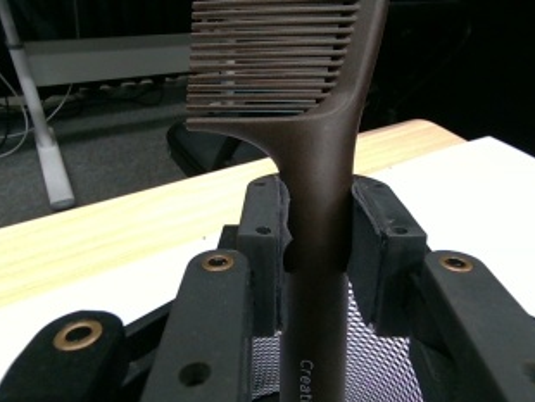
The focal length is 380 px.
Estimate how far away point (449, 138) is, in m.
0.489
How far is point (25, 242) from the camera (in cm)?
28.0
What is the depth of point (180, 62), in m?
1.490
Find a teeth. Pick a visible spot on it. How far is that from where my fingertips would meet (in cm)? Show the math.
Where the fingertips would meet: pixel (323, 213), depth ≈ 11.2 cm
Teeth: pixel (268, 50), depth ≈ 9.6 cm
Ahead = object depth - fingertip depth = 9.6 - 11.2 = -1.6 cm
Right of the fingertips ≈ -1.5 cm
Down from the fingertips ≈ -4.2 cm
Total distance = √(ahead² + right² + down²) = √((-1.6)² + (-1.5)² + (-4.2)²) = 4.7 cm
